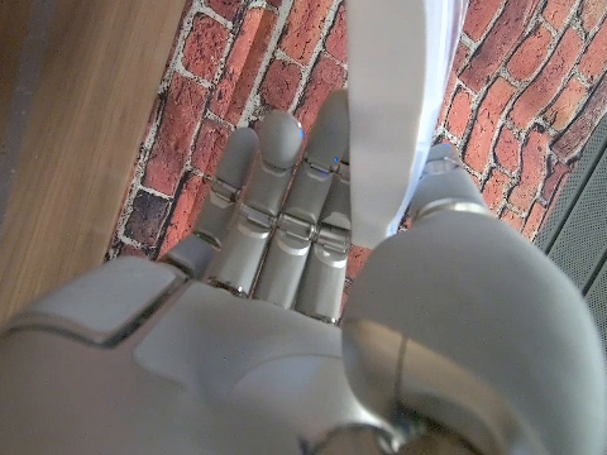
Prompt: Using depth, how far is the medicine box at (396,108) from the spot at pixel (141,36)? Use a full sentence.
Response: The estimated distance from the spot at pixel (141,36) to the medicine box at (396,108) is 40.1 cm.

Prompt: From this vantage point, how far off is the medicine box at (396,108)? Use a full sentence.
Response: From the look of it, the medicine box at (396,108) is 7.9 cm from the camera.

Prompt: From the spot at pixel (339,20), how far is the spot at pixel (417,191)? Use a full sentence.
Response: The spot at pixel (339,20) and the spot at pixel (417,191) sit about 50.9 cm from each other.

Prompt: The spot at pixel (75,219) — depth? Use a full sentence.
Response: The estimated depth of the spot at pixel (75,219) from the camera is 34.5 cm.

Prompt: Range to the spot at pixel (559,210)? Use a full sentence.
Response: In camera coordinates, the spot at pixel (559,210) has a depth of 135.6 cm.

Prompt: Work out how far the spot at pixel (49,30) is from the camera's viewpoint. Use a full sentence.
Response: The spot at pixel (49,30) has a depth from the camera of 21.6 cm.

Prompt: Depth to the spot at pixel (339,20), please. Use a full sentence.
Response: The estimated depth of the spot at pixel (339,20) from the camera is 49.6 cm.

